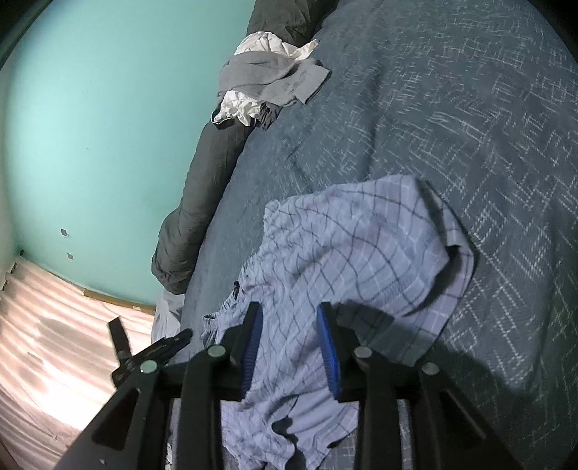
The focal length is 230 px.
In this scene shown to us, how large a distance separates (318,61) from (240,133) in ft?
1.355

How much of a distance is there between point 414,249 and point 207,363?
10.3 cm

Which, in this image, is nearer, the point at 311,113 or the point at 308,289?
the point at 308,289

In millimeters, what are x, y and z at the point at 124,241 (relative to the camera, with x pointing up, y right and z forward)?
(-22, -1187, 1335)

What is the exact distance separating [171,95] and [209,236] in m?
0.742

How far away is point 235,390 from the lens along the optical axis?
63 millimetres

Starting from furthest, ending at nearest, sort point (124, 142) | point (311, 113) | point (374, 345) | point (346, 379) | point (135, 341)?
point (135, 341), point (124, 142), point (311, 113), point (374, 345), point (346, 379)

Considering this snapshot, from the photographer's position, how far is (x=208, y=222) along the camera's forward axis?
3.100 ft

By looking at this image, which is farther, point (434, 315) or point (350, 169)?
point (350, 169)

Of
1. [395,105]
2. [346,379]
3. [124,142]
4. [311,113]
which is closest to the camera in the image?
[346,379]

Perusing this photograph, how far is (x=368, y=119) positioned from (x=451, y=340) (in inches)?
6.67

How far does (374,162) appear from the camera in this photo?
15.3 cm

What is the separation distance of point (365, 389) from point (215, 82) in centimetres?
117.2

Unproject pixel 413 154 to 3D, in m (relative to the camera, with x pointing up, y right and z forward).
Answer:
(0.052, 0.078, 0.122)

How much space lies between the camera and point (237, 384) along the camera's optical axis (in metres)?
0.064

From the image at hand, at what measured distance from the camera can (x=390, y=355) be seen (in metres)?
0.098

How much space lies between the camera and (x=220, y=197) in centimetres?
87.9

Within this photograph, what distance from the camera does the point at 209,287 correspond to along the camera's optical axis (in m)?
0.581

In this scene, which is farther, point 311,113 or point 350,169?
point 311,113

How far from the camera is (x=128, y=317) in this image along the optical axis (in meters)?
1.604

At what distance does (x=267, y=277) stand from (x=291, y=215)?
66 millimetres

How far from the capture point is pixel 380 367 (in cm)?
6.6

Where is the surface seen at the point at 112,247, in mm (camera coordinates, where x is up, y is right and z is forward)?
(-64, -1335, 1346)
